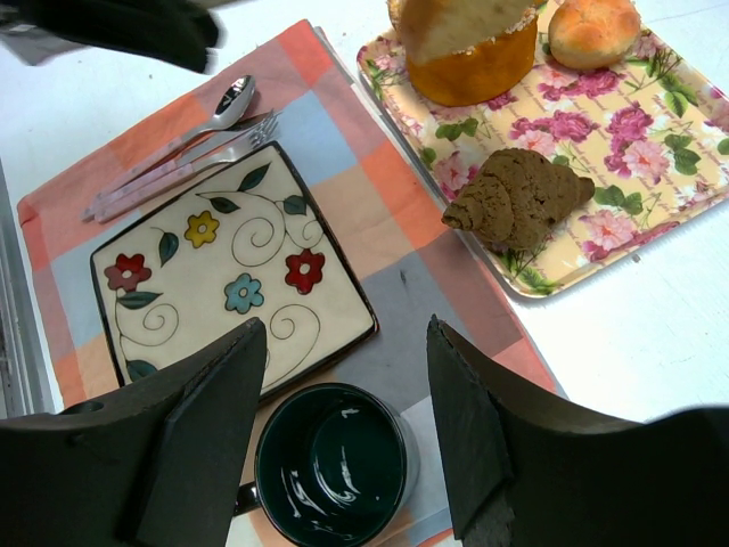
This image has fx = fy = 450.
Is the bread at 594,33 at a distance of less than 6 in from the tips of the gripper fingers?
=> no
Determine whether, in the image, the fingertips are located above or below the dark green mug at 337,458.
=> The fingertips appear above the dark green mug at 337,458 in the image.
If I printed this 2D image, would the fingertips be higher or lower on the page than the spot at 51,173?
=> The fingertips are lower in the 2D image.
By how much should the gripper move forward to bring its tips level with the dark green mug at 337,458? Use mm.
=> In the gripper's forward direction, the gap from the tips to the dark green mug at 337,458 measures 17 mm.
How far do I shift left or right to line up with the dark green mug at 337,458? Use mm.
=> For the fingers to line up with the dark green mug at 337,458, the hand should shift 13 mm to the left.
